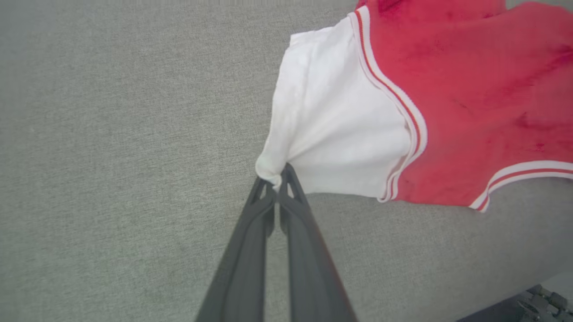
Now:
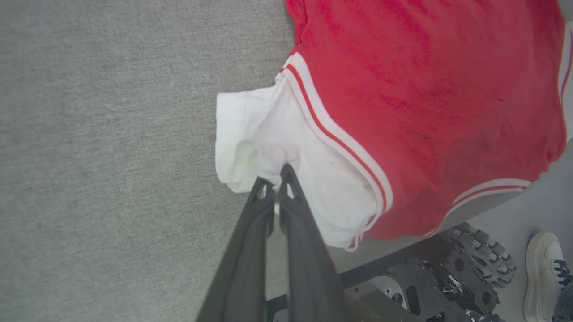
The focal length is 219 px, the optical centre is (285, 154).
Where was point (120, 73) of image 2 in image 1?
[210, 168]
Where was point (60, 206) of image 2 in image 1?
[161, 275]
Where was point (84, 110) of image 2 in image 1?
[184, 198]
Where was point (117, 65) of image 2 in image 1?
[209, 162]
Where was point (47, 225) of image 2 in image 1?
[150, 290]
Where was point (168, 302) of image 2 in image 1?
out of view
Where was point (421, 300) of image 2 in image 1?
out of view
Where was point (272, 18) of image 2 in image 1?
hidden
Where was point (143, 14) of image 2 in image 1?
[227, 122]
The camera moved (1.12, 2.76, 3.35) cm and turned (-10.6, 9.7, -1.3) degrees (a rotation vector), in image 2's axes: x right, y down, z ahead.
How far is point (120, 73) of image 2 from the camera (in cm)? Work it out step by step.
Same point in image 1: (210, 168)
Lens distortion: small
Corrected for the turn = (210, 168) rotated by (10.6, -9.7, 1.3) degrees = (165, 124)
Disparity in y = 124 − 73 = 51 px
Pixels from centre = 124 − 154 = -30 px
Depth = (focal length × move down − pixels from centre × move ahead) ÷ disparity = (219 × 2.76 − (-30) × 3.35) ÷ 51 = (604.44 − (-100.5)) ÷ 51 = 704.94 ÷ 51 = 13.8 cm
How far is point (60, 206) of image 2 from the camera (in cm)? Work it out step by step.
Same point in image 1: (161, 275)
Lens distortion: too large to triangulate
Depth ≈ 12.1 cm
